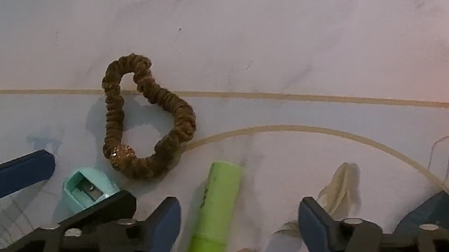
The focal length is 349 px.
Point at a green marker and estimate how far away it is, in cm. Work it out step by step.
Location: (213, 231)
Edges: (194, 229), (227, 237)
Apparent size = sqrt((227 - 194)^2 + (237 - 229)^2) = 34 px
Real size: about 1.6 cm
Distance = focal length * real size / apparent size = 349 * 1.6 / 34 = 16.4 cm
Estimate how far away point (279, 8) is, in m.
0.24
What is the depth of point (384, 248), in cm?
8.1
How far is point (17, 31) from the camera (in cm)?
28.7
